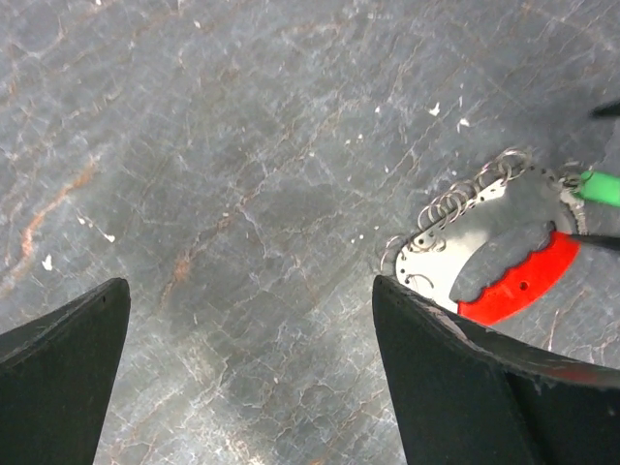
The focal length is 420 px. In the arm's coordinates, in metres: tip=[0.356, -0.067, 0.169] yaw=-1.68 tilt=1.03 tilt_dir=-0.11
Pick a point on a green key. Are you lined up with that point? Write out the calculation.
Green key: at (605, 189)
Where the gripper would land, going straight down: (248, 291)
Error right in the picture ≈ 0.274 m
Error up in the picture ≈ 0.075 m
Picture right, in the arm's axes = (cos(yaw), sin(yaw)) = (cos(-1.68), sin(-1.68)) = (-0.109, -0.994)
Picture up, in the arm's axes = (-sin(yaw), cos(yaw)) = (0.994, -0.109)
Move = error right · picture right + error up · picture up = 0.274 · (-0.109, -0.994) + 0.075 · (0.994, -0.109) = (0.045, -0.281) m
Goal = tip + move = (0.356, -0.067) + (0.045, -0.281) = (0.401, -0.348) m
Distance to move = √(0.045² + (-0.281)²) = 0.285 m
Lined up (within 0.02 m)? 0.285 ≥ 0.02, so no
